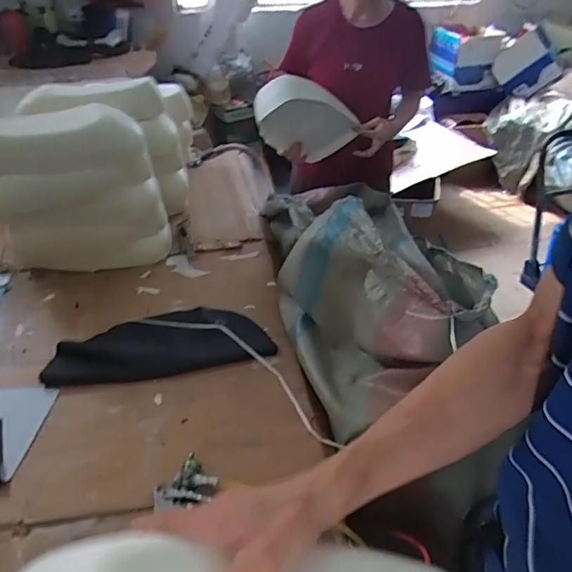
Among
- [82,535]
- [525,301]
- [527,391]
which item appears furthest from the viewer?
[525,301]

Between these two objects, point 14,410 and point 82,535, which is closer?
point 82,535

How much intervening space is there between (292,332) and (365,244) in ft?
0.865

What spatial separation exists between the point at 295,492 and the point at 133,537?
0.129 m

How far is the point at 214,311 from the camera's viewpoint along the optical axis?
1173 millimetres

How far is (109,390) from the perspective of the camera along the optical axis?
0.969 meters

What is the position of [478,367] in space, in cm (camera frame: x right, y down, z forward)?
(17.0, 7.2, 44.4)

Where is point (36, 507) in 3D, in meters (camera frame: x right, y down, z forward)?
(-0.385, 0.343, 0.780)

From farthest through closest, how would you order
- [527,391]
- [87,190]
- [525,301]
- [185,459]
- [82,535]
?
[525,301], [87,190], [185,459], [82,535], [527,391]

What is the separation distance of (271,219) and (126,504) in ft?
2.969

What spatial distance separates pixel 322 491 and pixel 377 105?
54.56 inches

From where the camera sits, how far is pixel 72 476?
82.3 centimetres

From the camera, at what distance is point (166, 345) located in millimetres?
1055

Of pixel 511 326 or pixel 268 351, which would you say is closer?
pixel 511 326

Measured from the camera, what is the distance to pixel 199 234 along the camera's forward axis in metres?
1.432

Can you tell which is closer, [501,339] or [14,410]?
[501,339]

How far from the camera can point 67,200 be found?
1.195 meters

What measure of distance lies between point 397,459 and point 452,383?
0.087 m

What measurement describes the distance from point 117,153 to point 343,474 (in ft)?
3.418

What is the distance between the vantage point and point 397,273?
36.31 inches

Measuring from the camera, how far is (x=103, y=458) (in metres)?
0.849

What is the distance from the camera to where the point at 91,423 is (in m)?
0.899

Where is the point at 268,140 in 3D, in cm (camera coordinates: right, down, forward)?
(-4.4, -37.6, 129.9)
